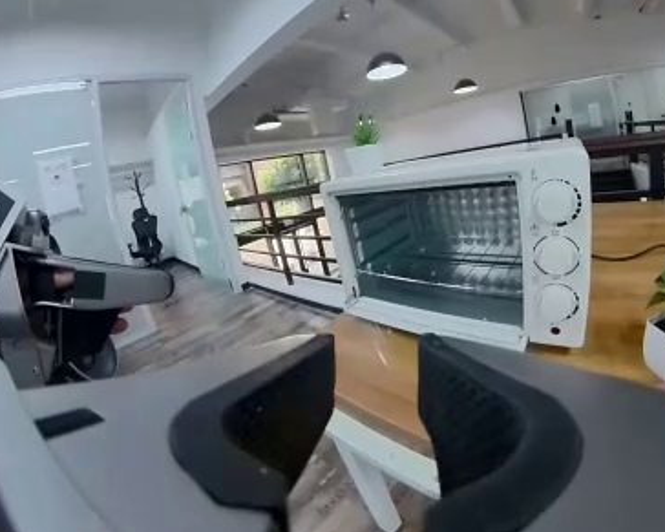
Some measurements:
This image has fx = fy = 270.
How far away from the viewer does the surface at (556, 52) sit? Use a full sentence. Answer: The estimated depth of the surface at (556, 52) from the camera is 296cm.
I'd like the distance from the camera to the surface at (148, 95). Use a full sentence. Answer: The estimated depth of the surface at (148, 95) from the camera is 251cm.
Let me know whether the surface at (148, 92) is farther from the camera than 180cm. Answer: Yes
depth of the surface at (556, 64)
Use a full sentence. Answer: From where the picture was taken, the surface at (556, 64) is about 309cm away.
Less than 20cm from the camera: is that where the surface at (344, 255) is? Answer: No
